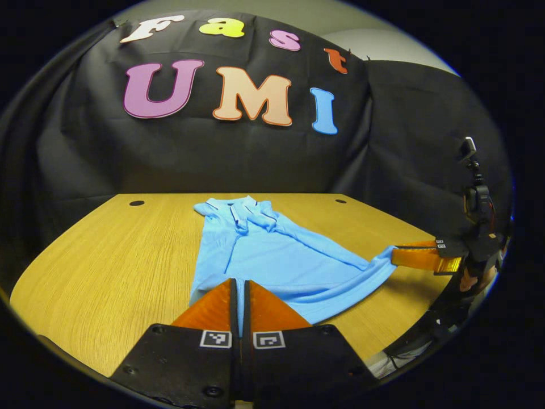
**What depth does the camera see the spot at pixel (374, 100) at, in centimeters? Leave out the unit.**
69.6

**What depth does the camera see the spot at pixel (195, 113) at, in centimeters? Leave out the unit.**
55.1

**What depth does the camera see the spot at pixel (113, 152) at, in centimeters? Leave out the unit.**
46.0

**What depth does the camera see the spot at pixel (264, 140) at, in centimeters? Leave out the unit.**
69.0

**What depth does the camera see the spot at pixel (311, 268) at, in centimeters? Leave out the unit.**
27.9

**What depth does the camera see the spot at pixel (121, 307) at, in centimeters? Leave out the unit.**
12.5

